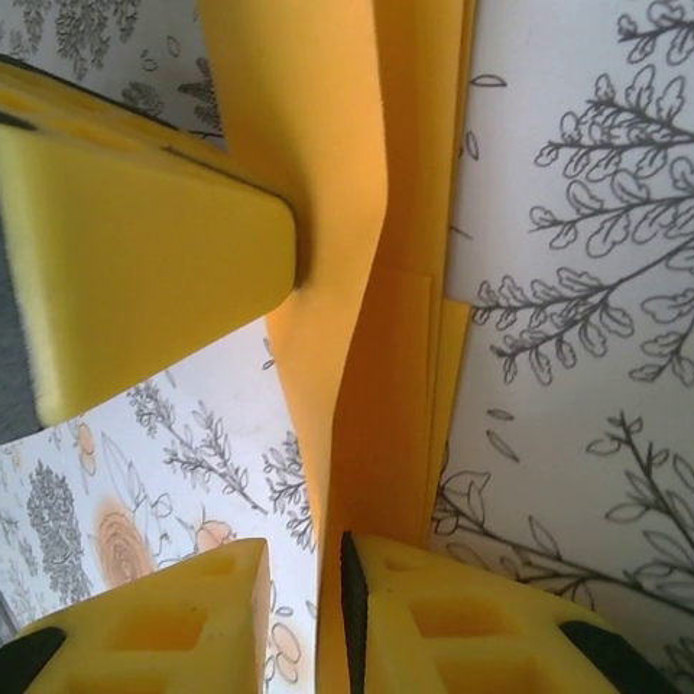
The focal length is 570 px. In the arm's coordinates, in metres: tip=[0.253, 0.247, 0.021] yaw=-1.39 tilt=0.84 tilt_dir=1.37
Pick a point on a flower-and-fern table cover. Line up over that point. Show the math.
Flower-and-fern table cover: at (602, 483)
Where the gripper would land: (326, 552)
Error right in the image ≈ 0.039 m
Error up in the image ≈ 0.021 m
Image right, in the arm's axes = (cos(yaw), sin(yaw)) = (cos(-1.39), sin(-1.39)) = (0.180, -0.984)
Image up, in the arm's axes = (-sin(yaw), cos(yaw)) = (0.984, 0.180)
Move = error right · image right + error up · image up = 0.039 · (0.180, -0.984) + 0.021 · (0.984, 0.180) = (0.028, -0.035) m
Goal = tip + move = (0.253, 0.247) + (0.028, -0.035) = (0.281, 0.212) m
Distance to move = √(0.028² + (-0.035)²) = 0.045 m
Lined up already (within 0.02 m)? 0.045 ≥ 0.02, so no
